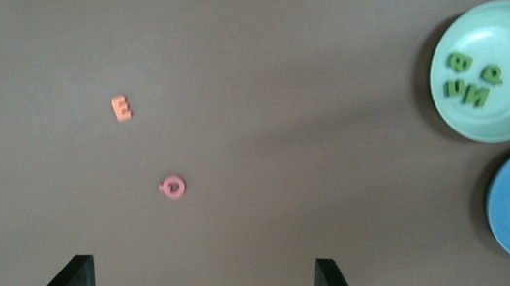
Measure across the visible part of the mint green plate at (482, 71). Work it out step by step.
Real size ~ 19.6 cm
Edges: (482, 5), (482, 141)
Size in pixels = 141 - 5 = 136 px
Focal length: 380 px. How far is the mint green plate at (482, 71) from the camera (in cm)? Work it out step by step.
Distance = focal length * real size / size in pixels = 380 * 19.6 / 136 = 54.8 cm
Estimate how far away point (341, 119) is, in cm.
56.2
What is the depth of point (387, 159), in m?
0.574
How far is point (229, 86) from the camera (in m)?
0.550
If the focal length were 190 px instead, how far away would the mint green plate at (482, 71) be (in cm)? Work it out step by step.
Distance = focal length * real size / size in pixels = 190 * 19.6 / 136 = 27.4 cm
